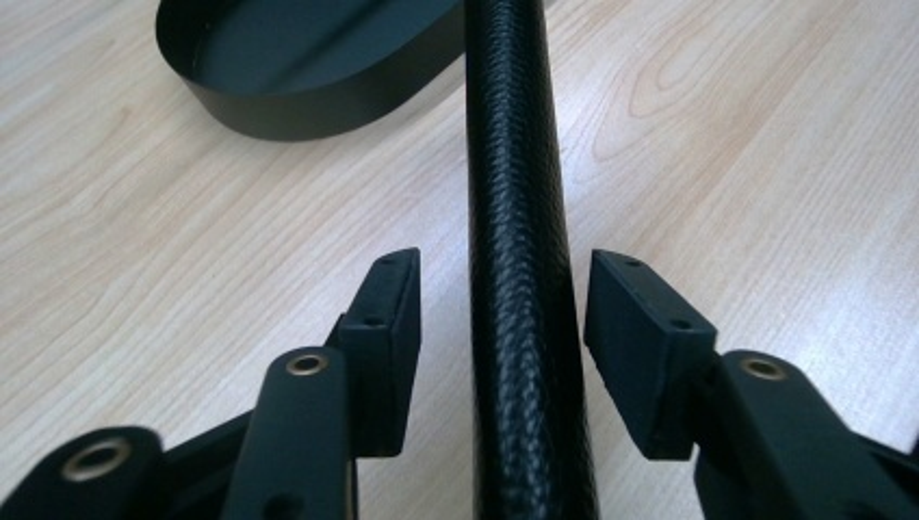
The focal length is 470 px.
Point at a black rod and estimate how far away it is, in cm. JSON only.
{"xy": [534, 469], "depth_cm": 7.6}
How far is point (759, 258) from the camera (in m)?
0.179
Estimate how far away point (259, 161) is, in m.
0.229
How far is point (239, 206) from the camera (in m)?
0.218
